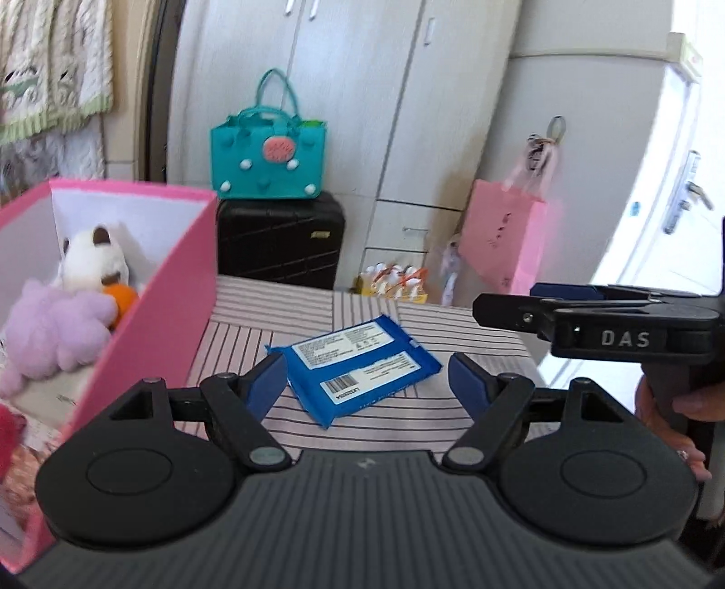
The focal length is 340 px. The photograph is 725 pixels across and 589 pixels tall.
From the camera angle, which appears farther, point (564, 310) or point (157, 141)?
point (157, 141)

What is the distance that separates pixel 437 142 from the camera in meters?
1.06

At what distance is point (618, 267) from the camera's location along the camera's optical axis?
0.61 meters

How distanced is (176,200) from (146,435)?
25.1 cm

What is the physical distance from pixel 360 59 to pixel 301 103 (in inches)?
8.87

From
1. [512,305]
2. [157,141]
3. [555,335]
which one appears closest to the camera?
[555,335]

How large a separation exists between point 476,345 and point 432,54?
948mm

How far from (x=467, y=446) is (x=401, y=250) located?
4.041ft

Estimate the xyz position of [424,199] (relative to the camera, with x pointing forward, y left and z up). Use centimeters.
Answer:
(117.4, -21.3, 28.5)

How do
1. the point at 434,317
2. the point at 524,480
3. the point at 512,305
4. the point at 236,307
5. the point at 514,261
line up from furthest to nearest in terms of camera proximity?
the point at 514,261 → the point at 434,317 → the point at 236,307 → the point at 512,305 → the point at 524,480

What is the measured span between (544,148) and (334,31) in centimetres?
67.9

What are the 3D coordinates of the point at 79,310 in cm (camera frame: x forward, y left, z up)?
(16.5, 19.0, -2.1)

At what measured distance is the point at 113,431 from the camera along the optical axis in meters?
0.05

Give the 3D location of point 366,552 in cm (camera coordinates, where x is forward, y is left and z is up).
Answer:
(3.5, 0.0, -3.7)

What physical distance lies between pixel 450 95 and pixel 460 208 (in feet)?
1.41

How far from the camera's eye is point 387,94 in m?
0.93

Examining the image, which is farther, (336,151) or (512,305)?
(336,151)

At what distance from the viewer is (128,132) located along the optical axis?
876mm

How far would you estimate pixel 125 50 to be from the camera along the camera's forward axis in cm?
70.5

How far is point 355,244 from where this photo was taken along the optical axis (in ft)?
4.01

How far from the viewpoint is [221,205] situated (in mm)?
836

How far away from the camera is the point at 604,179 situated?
0.60 m

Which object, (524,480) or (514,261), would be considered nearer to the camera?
(524,480)
